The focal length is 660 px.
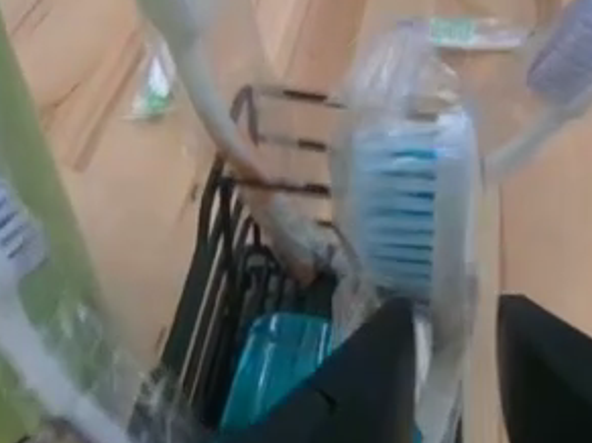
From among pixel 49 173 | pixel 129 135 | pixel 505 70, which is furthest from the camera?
pixel 505 70

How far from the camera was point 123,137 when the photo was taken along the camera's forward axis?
0.34m

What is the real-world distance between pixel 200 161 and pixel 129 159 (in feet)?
0.11

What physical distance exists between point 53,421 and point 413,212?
76 mm

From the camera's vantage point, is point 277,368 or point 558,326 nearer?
point 558,326

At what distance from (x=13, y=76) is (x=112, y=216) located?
0.17 meters

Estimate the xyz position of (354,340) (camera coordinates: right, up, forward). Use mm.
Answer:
(8, -15, 85)

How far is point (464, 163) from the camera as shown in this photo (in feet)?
0.35

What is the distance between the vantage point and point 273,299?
25.6 cm

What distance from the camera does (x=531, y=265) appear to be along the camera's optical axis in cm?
29.7

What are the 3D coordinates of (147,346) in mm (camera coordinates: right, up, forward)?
(-57, -49, 273)

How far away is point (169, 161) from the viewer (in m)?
0.33

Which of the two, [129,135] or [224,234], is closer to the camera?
[224,234]

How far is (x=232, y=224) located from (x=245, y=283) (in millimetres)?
37

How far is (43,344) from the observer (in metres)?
0.12

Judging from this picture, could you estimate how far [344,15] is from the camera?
1.328 ft

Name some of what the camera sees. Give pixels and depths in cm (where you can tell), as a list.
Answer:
- wrapped blue-bristled toothbrush (407, 212): 11.3 cm
- station (224, 275)

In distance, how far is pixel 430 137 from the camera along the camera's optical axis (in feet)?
0.36
